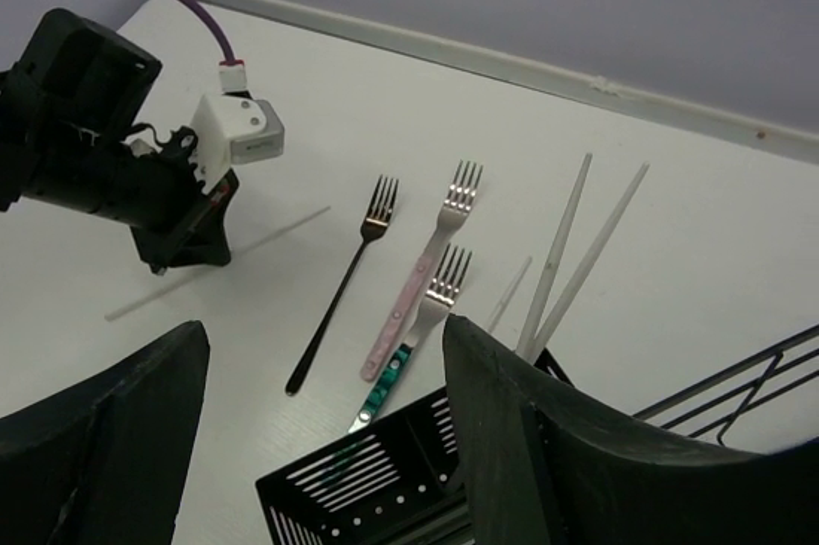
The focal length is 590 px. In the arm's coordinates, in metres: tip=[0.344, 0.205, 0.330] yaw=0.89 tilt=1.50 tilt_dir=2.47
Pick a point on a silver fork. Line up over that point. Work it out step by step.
Silver fork: at (459, 198)
Spot straight below the gripper: (434, 543)
Offset right in the picture: about 0.050 m
Offset up in the picture: about 0.278 m
Picture right, in the arm's axes = (cos(yaw), sin(yaw)) = (cos(0.89), sin(0.89)) = (0.629, 0.777)
Picture up, in the arm's axes = (-sin(yaw), cos(yaw)) = (-0.777, 0.629)
Move = offset right * picture right + offset up * picture up = 0.050 * (0.629, 0.777) + 0.278 * (-0.777, 0.629) = (-0.185, 0.214) m
New position = tip + move = (0.344, 0.205) + (-0.185, 0.214) = (0.159, 0.419) m
Length of the move = sqrt((-0.185)^2 + 0.214^2) = 0.283 m
Lined up before moving (within 0.02 m)? 0.283 >= 0.02, so no
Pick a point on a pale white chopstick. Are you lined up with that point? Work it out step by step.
Pale white chopstick: at (578, 183)
Spot straight below the gripper: (434, 543)
Offset right in the picture: about 0.152 m
Offset up in the picture: about 0.272 m
Picture right, in the arm's axes = (cos(yaw), sin(yaw)) = (cos(0.89), sin(0.89)) = (0.629, 0.777)
Picture up, in the arm's axes = (-sin(yaw), cos(yaw)) = (-0.777, 0.629)
Move = offset right * picture right + offset up * picture up = 0.152 * (0.629, 0.777) + 0.272 * (-0.777, 0.629) = (-0.116, 0.289) m
New position = tip + move = (0.344, 0.205) + (-0.116, 0.289) = (0.228, 0.494) m
Length of the move = sqrt((-0.116)^2 + 0.289^2) = 0.311 m
Lined up (within 0.02 m)? 0.311 >= 0.02, so no
